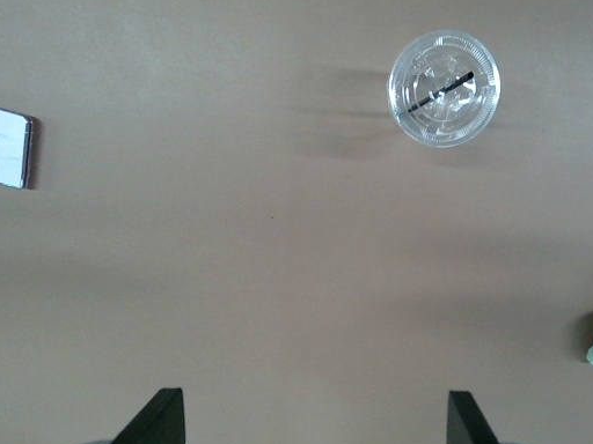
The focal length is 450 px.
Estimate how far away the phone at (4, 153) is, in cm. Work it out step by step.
Actual span ≈ 8.5 cm
Endpoints: (4, 110), (4, 184)
Apparent span = 184 − 110 = 74 px
Distance = focal length × actual span ÷ apparent span = 450 × 8.5 ÷ 74 = 51.7 cm
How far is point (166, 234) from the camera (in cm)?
55.9
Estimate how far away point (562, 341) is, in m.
0.606
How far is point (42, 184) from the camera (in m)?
0.541
